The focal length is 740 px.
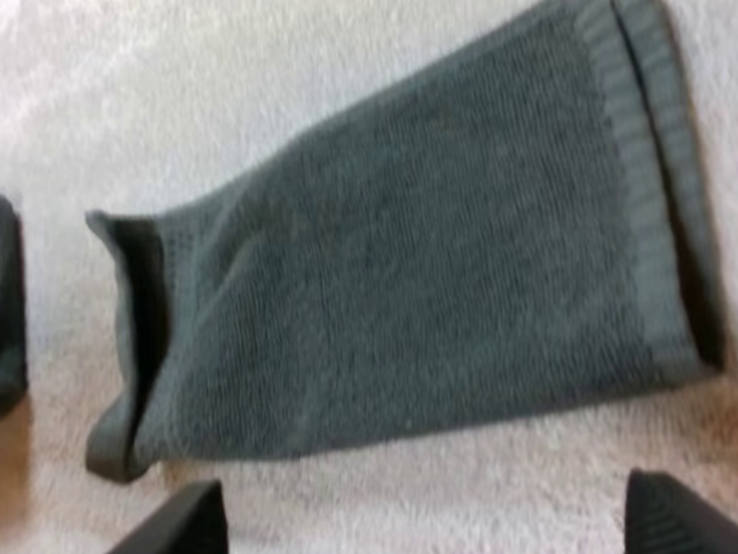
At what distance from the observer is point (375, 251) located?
293 millimetres

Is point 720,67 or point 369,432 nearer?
point 720,67

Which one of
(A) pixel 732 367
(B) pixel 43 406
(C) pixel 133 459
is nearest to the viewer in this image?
(A) pixel 732 367

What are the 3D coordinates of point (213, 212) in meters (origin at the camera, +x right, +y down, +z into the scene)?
(-0.076, -0.031, 0.364)

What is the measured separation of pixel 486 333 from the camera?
25.4 cm

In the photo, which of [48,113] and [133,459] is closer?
[133,459]

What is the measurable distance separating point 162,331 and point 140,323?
12 millimetres

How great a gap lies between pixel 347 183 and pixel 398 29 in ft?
0.214

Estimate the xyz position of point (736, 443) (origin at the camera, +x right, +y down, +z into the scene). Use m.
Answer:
(0.101, 0.046, 0.202)

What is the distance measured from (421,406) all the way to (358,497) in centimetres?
4.8

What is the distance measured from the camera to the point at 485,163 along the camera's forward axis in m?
0.266

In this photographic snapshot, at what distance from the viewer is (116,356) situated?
1.324 feet

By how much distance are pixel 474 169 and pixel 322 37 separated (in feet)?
0.362

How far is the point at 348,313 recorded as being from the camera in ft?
0.973

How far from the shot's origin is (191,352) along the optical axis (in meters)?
0.340

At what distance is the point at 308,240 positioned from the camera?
1.039 feet

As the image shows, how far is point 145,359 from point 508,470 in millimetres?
199

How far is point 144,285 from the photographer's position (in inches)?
14.95

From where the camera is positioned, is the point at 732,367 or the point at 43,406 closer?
the point at 732,367

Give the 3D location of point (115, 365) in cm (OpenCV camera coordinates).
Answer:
(-13.6, 4.8, 40.2)

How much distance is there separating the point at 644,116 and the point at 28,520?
0.399m

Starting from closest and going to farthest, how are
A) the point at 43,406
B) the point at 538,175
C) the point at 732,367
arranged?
the point at 732,367, the point at 538,175, the point at 43,406

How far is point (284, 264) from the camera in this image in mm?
321
